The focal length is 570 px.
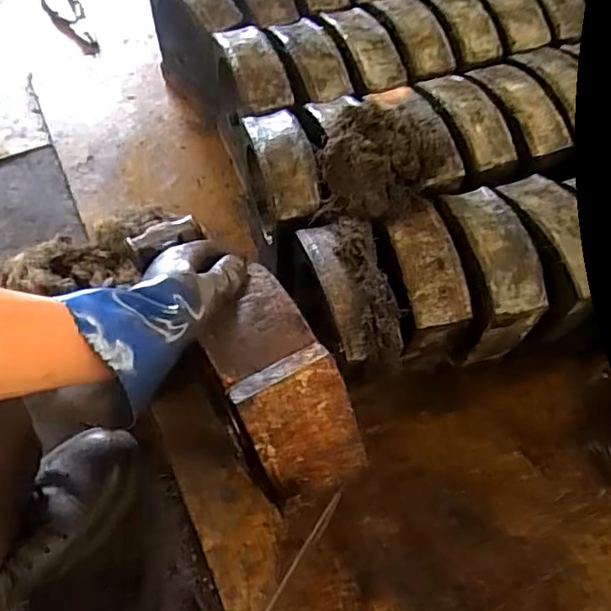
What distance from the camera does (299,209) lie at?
602mm

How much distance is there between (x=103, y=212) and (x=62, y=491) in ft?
1.239

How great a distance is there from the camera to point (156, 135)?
84.7cm

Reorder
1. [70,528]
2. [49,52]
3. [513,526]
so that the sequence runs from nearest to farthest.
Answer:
[70,528] < [513,526] < [49,52]

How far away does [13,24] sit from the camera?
0.939 m

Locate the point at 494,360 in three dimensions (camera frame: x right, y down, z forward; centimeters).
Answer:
(22.9, 6.7, 68.5)

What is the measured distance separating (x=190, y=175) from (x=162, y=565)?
0.505m

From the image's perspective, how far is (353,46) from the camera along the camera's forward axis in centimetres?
68.6

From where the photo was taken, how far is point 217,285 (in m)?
0.480

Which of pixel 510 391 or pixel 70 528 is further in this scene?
pixel 510 391

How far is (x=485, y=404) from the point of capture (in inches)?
26.42

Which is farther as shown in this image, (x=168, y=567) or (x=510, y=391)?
(x=510, y=391)

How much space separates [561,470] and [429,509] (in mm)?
157

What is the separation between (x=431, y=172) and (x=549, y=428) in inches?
12.82

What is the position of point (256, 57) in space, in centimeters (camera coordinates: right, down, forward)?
(-5.9, -29.5, 67.4)

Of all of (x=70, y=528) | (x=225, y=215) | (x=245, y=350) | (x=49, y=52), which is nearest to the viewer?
(x=245, y=350)

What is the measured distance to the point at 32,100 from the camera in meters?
0.865

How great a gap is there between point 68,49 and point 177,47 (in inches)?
8.64

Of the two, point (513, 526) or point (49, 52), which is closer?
point (513, 526)

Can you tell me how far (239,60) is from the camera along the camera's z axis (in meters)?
0.672

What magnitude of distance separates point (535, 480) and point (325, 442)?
300 mm

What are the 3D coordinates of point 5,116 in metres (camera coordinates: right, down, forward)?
(-0.453, -0.285, 0.855)

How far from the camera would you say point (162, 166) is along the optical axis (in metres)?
0.825
